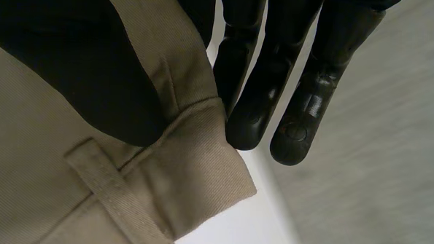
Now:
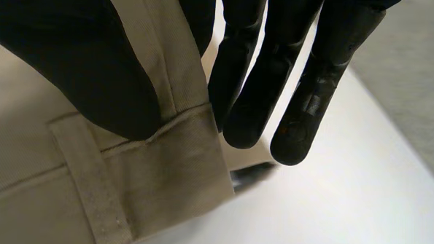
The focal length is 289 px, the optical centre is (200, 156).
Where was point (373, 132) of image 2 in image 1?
out of view
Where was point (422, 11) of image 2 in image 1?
[344, 186]
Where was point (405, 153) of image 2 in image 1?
out of view
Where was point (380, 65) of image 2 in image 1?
[304, 219]
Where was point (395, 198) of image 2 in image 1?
out of view
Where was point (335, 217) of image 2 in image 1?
out of view
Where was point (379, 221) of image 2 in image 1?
out of view
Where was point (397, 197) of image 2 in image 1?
out of view
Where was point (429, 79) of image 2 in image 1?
out of view
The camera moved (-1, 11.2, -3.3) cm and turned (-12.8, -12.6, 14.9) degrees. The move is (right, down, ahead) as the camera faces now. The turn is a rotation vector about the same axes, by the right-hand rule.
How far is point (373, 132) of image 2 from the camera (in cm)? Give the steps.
Same point in image 1: out of view, so can't triangulate
Depth by eye ≈ 52.4 cm
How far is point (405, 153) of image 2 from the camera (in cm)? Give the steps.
Same point in image 1: out of view, so can't triangulate
Depth by eye ≈ 56.0 cm
